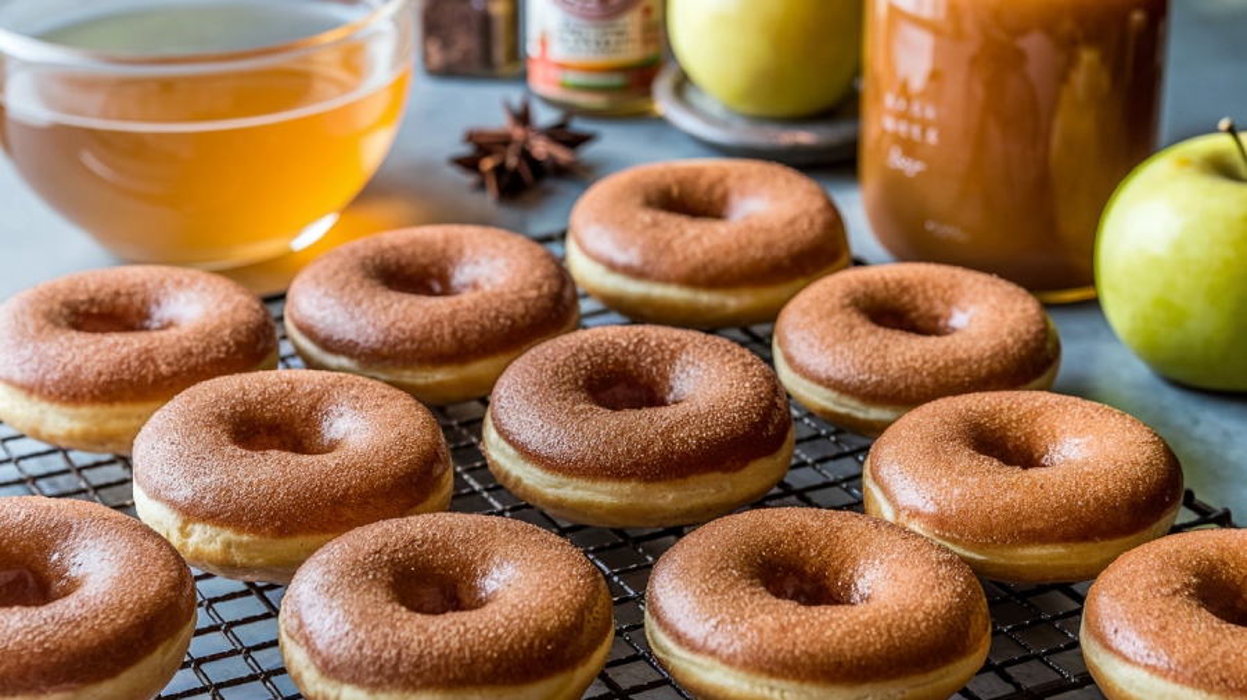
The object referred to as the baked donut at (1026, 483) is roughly 7.6 centimeters long.
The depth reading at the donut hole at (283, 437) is 58.5 centimeters.
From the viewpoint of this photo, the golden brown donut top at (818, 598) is 53.5 centimeters away.
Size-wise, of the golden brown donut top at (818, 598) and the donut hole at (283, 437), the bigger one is the golden brown donut top.
